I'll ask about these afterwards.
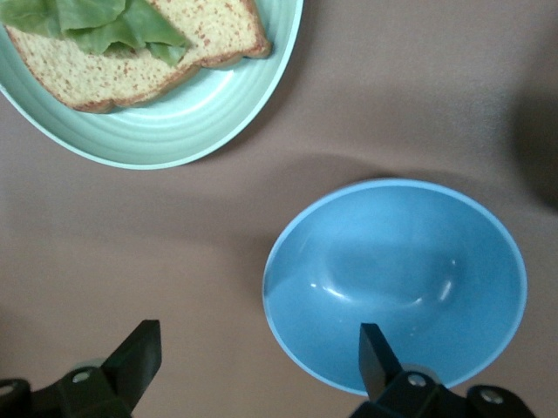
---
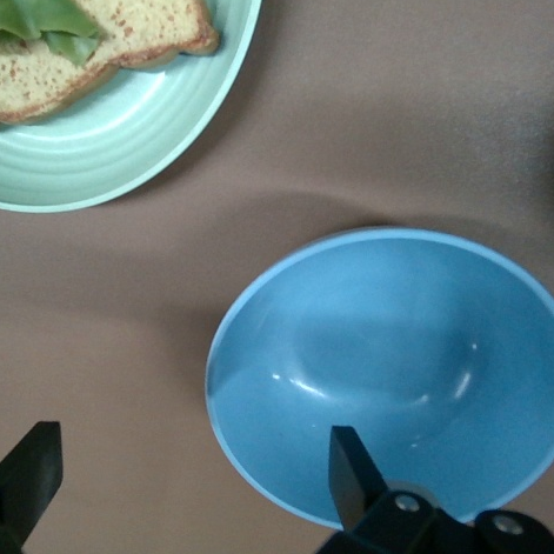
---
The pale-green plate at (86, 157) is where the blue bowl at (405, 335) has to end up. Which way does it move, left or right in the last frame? left
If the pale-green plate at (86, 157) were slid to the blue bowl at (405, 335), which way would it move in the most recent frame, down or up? down
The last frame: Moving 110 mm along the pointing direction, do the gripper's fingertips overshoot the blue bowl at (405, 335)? yes
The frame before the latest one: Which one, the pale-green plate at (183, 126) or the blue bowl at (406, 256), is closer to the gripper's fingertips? blue bowl
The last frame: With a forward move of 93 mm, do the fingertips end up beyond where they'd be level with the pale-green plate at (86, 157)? yes
